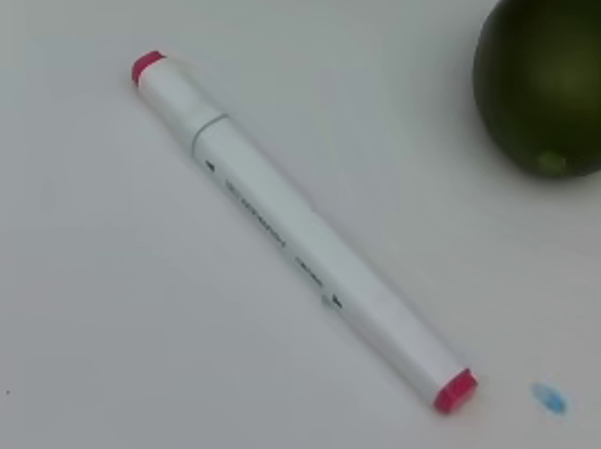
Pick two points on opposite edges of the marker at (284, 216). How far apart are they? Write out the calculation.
Real size ≈ 15.9 cm
Opposite edges: (137, 61), (461, 403)
Size in pixels = √((461 - 137)² + (403 - 61)²) = 471 px
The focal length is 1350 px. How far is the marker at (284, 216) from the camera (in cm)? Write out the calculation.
Depth = focal length × real size / size in pixels = 1350 × 15.9 / 471 = 45.6 cm
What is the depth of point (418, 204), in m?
0.470
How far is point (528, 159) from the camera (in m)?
0.460
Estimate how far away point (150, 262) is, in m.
0.444
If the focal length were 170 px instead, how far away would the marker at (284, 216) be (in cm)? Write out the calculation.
Depth = focal length × real size / size in pixels = 170 × 15.9 / 471 = 5.7 cm
